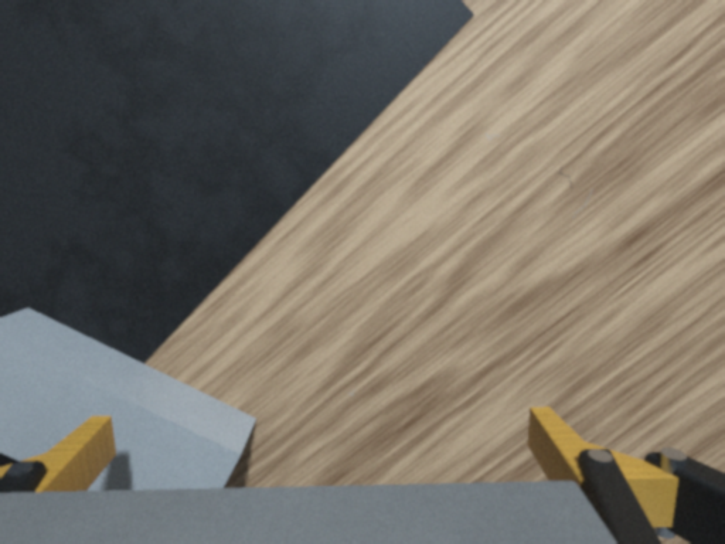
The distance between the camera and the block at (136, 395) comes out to 15cm.
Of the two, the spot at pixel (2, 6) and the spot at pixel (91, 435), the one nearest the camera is the spot at pixel (91, 435).
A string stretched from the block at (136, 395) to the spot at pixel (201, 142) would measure 8cm.
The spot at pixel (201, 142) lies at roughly 16cm from the camera.
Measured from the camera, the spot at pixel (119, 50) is 15cm away.
